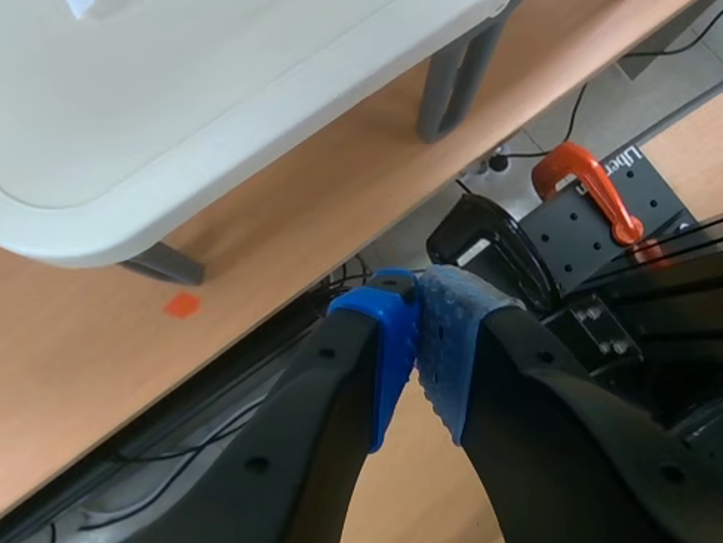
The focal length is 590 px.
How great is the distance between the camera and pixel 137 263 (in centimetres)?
35.1

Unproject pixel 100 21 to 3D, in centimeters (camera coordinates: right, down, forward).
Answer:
(-12.1, -11.5, 26.8)

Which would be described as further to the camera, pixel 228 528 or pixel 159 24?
pixel 159 24

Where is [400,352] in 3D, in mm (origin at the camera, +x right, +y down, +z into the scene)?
(8, 17, 122)

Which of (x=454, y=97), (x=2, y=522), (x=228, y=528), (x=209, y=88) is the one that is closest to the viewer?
(x=228, y=528)

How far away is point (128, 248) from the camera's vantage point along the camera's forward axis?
26.6cm

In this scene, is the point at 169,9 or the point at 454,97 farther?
the point at 454,97

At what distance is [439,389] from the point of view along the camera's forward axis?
125 mm

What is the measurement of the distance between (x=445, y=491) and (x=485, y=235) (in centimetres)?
20.3

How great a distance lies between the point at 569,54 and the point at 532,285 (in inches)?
8.45

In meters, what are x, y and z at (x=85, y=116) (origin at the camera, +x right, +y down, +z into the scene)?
(-0.124, -0.070, 0.261)

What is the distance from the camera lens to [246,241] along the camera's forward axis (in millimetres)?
480

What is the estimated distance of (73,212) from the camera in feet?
0.837

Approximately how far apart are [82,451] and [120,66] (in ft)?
1.069

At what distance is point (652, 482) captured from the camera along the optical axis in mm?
65

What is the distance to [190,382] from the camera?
1.963 ft

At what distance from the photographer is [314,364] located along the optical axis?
93 millimetres

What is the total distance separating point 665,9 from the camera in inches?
20.30

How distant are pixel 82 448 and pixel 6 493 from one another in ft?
0.216

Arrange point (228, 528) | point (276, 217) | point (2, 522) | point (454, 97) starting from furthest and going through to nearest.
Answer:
point (2, 522), point (276, 217), point (454, 97), point (228, 528)

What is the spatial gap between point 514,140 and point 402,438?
89.8cm

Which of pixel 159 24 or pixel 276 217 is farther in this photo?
pixel 276 217

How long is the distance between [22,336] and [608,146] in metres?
1.125
